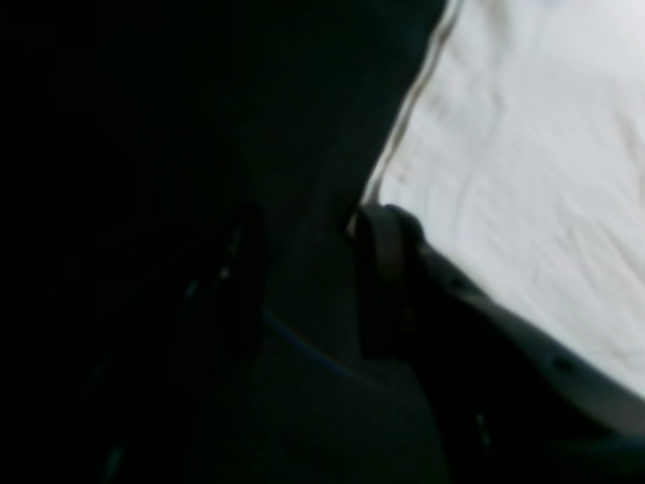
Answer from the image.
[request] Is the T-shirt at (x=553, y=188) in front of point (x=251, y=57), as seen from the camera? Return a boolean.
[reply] false
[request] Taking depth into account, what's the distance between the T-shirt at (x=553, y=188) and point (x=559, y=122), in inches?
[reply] 1.9 inches
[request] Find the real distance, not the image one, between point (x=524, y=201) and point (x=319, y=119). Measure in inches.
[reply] 5.3 inches
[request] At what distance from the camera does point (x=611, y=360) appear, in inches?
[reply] 9.2 inches
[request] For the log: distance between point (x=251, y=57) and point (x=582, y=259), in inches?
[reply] 9.0 inches
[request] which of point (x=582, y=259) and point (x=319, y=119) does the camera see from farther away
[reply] point (x=582, y=259)
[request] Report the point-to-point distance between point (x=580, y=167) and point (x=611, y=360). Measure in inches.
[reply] 5.0 inches
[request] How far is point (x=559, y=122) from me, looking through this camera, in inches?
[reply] 9.5 inches
